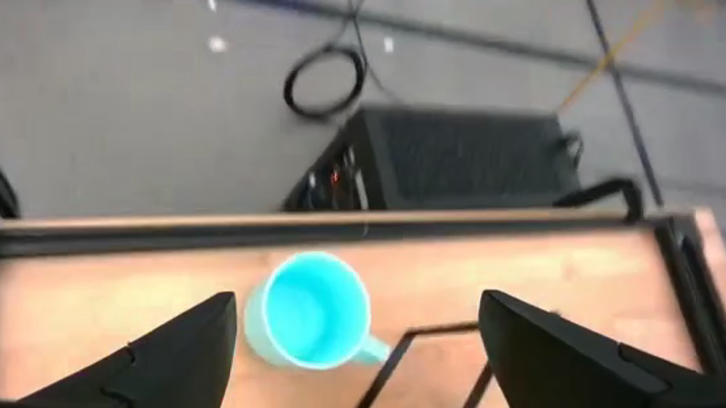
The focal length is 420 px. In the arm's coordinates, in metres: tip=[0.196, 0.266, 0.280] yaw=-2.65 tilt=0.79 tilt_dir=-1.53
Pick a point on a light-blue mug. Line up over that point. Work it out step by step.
Light-blue mug: at (306, 311)
Where the gripper would land: (199, 367)
Offset right in the image ~ 0.091 m
Offset up in the image ~ 0.051 m
Image right, in the arm's axes = (cos(yaw), sin(yaw)) = (cos(-2.65), sin(-2.65)) = (-0.882, -0.472)
Image up, in the arm's axes = (-sin(yaw), cos(yaw)) = (0.472, -0.882)
Move = offset right * image right + offset up * image up = 0.091 * (-0.882, -0.472) + 0.051 * (0.472, -0.882) = (-0.056, -0.088) m
New position = tip + move = (0.196, 0.266) + (-0.056, -0.088) = (0.140, 0.178) m
Distance to move = sqrt((-0.056)**2 + (-0.088)**2) = 0.104 m
Already lined up (within 0.02 m)? 0.104 >= 0.02, so no
